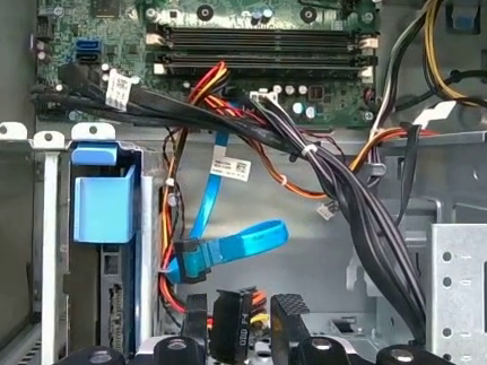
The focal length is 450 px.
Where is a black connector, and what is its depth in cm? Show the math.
Location: (232, 327)
Edges: (227, 363), (233, 290)
Size in the image = sqrt((233 - 227)**2 + (363 - 290)**2) = 73 px
Real size ~ 2.5 cm
Distance from the camera = focal length * real size / size in the image = 450 * 2.5 / 73 = 15.4 cm
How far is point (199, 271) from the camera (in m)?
0.232
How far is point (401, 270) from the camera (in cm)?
22.0
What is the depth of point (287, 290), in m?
0.335
